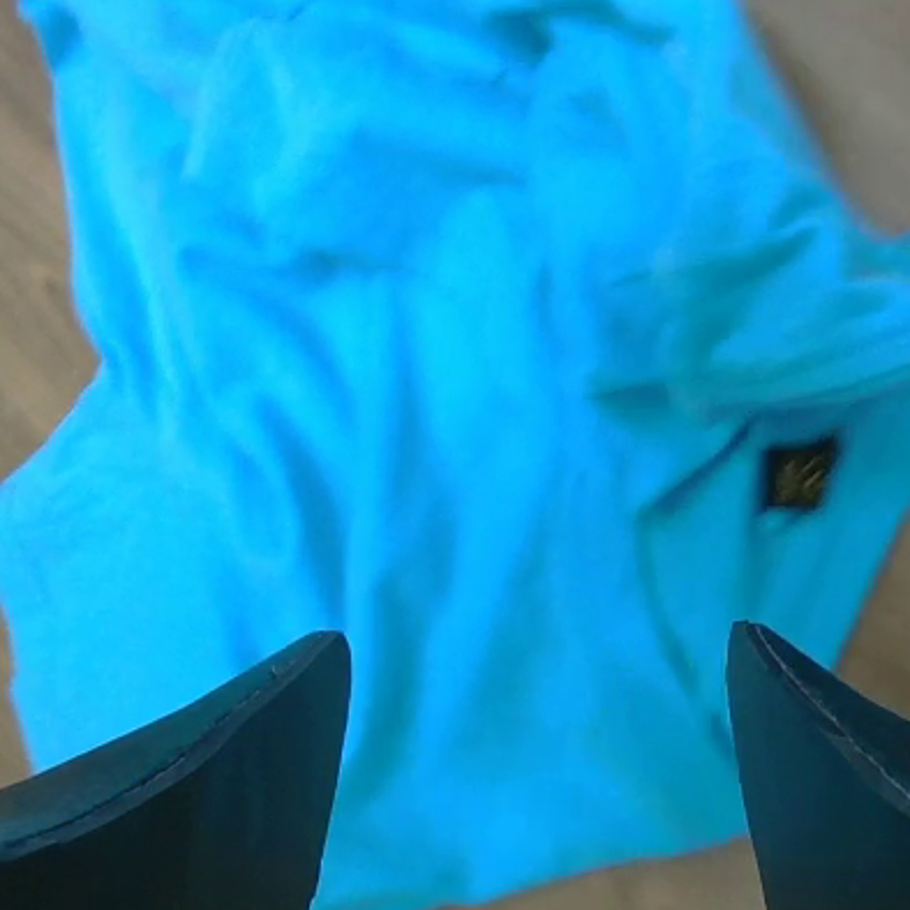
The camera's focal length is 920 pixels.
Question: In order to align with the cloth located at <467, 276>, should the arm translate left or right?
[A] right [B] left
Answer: B

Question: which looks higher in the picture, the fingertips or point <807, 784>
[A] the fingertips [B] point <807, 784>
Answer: A

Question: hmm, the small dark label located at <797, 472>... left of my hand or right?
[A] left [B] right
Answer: B

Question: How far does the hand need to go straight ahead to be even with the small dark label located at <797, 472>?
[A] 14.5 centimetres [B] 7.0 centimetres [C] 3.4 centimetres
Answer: B

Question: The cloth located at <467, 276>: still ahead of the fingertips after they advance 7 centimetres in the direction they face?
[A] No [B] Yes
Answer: B

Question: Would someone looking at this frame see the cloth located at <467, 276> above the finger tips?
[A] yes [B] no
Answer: A

